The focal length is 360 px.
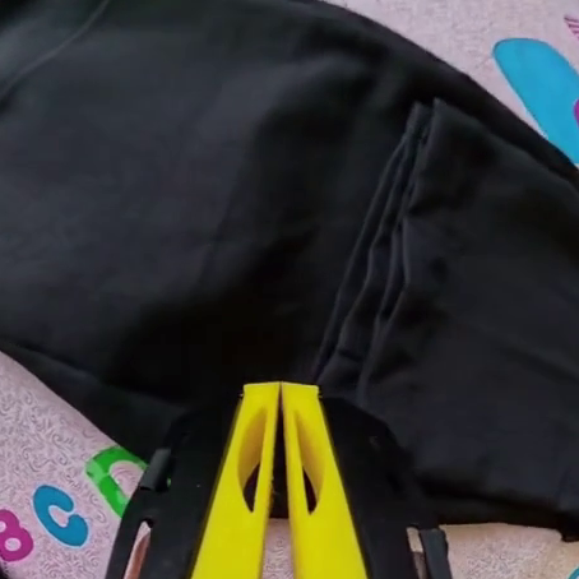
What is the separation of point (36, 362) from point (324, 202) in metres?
0.174

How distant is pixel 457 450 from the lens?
0.606ft

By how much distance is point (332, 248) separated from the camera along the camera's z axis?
0.676 ft

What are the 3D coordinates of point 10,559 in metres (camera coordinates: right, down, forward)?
(-0.213, 0.185, 0.161)

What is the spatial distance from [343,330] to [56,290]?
150 millimetres

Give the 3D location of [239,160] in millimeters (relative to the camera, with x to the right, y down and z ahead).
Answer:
(-26, -72, 196)

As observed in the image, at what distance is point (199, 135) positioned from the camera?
0.649 feet

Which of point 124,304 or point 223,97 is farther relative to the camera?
point 223,97

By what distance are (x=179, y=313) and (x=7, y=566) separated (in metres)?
0.248

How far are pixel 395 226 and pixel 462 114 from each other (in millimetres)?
107

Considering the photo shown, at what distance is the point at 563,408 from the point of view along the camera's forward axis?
0.707 feet

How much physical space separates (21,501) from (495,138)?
42.0 centimetres

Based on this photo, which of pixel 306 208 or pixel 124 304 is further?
pixel 306 208

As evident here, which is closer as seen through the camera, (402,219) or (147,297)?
(147,297)

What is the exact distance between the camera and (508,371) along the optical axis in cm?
21.3

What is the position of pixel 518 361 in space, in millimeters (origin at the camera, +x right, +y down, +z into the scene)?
(157, 39, 216)

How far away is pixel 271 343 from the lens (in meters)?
0.188

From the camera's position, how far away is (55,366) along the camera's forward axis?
14.5 cm

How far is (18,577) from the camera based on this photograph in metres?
0.160

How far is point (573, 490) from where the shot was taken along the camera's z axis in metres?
0.200

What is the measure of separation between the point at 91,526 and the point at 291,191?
9.11 inches
